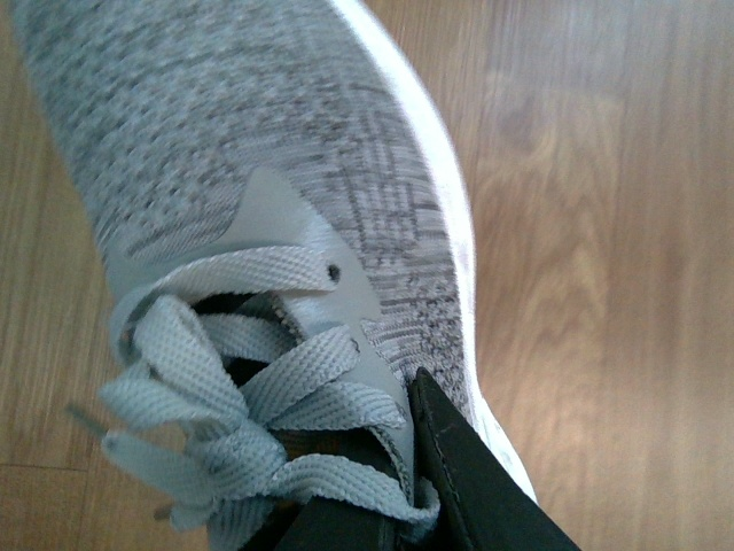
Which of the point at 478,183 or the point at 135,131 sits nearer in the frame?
the point at 135,131

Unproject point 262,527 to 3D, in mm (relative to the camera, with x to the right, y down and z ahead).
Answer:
(-15, 36, 66)

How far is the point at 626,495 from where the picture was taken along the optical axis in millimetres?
293

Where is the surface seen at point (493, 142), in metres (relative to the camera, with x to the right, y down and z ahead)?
(0.082, -0.090, 0.296)

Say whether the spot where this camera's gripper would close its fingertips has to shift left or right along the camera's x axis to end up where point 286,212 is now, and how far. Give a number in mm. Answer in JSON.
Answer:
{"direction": "left", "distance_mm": 22}

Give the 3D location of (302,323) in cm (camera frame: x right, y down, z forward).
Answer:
(-1.1, 0.7, 7.5)

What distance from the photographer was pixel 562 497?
0.287 metres

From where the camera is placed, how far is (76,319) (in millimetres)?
266

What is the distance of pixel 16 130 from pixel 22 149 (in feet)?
0.037

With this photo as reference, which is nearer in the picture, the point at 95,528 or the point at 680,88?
the point at 95,528

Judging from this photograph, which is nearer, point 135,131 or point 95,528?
point 135,131

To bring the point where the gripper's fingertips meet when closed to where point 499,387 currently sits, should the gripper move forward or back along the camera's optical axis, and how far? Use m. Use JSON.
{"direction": "forward", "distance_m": 0.185}

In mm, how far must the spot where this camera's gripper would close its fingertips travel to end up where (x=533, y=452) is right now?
226

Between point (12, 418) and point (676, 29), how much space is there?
1.637ft

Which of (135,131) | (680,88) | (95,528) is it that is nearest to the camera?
(135,131)

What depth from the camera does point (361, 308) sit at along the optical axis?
0.084 m

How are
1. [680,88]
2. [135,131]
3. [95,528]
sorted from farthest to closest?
[680,88]
[95,528]
[135,131]

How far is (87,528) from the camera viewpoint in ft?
0.842

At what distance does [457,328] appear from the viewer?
0.344ft

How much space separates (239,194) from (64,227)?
9.63 inches

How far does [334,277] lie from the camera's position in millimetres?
82

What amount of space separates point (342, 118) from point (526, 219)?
0.235 metres

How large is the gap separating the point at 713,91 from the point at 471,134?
18.7cm

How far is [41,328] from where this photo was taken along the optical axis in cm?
26.2

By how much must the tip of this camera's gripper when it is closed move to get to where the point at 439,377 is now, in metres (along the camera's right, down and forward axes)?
(0.008, -0.001, 0.000)

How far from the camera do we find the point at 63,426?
0.852 ft

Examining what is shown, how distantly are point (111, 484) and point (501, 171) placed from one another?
0.302m
